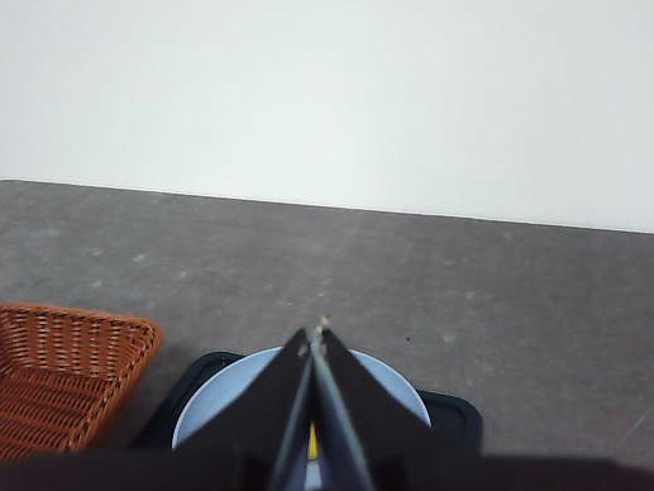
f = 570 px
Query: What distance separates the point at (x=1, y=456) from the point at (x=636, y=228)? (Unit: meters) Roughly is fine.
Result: 0.75 m
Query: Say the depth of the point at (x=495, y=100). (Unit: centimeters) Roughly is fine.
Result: 72 cm
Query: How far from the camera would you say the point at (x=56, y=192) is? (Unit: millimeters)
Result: 939 mm
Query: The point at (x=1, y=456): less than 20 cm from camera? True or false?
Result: False
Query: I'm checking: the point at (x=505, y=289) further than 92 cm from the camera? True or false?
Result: False
